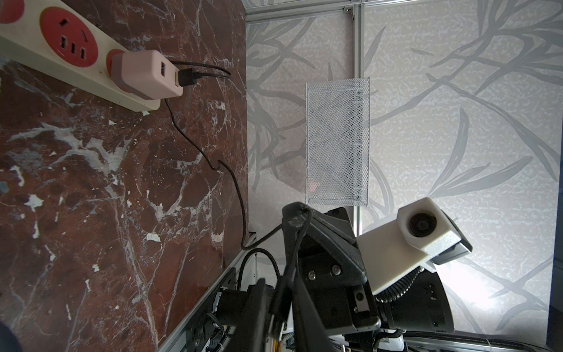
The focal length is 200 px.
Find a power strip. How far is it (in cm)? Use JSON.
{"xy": [49, 38], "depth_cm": 14.2}
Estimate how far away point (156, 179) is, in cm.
27.9
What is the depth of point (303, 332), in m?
0.064
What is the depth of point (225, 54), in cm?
49.6
